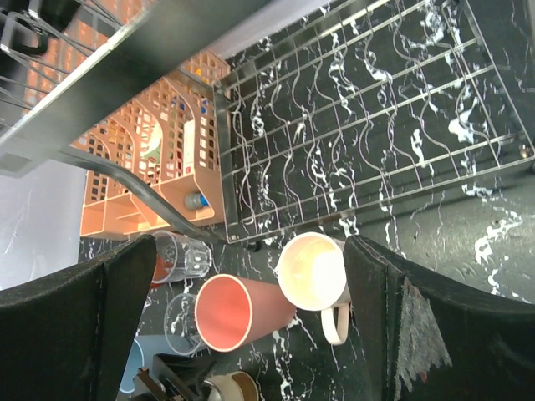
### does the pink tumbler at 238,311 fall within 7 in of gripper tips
No.

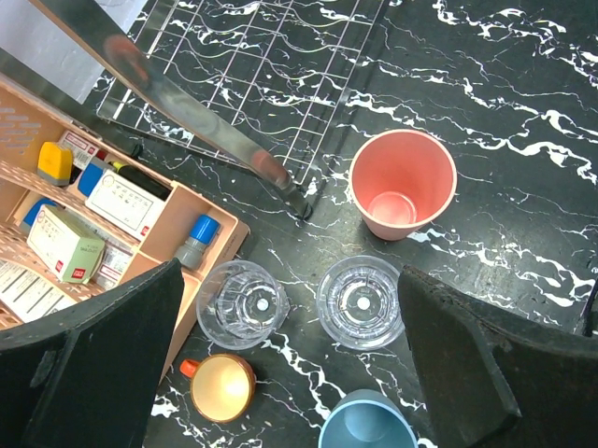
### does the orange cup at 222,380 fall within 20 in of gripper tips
Yes.

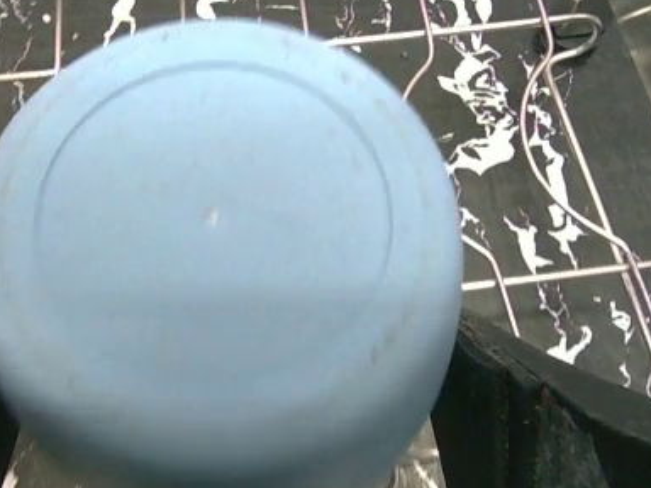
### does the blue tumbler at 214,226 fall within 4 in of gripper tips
Yes.

